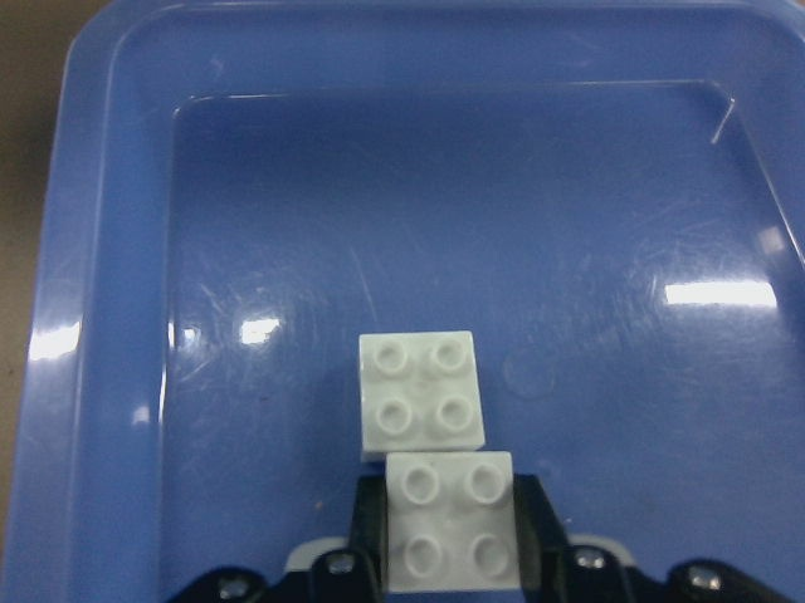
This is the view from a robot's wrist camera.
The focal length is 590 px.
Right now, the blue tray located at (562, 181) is 12 cm from the gripper tips.
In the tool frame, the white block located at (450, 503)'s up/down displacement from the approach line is 1 cm up.
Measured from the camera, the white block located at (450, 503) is 15 cm away.
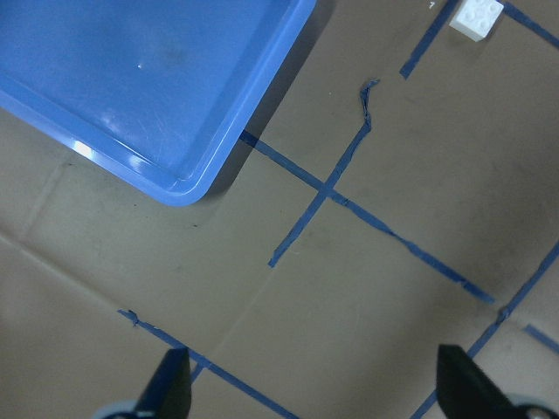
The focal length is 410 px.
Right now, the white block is 35 cm from the gripper tips.
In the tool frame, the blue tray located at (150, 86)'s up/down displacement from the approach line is 15 cm up.
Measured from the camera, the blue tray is 41 cm away.
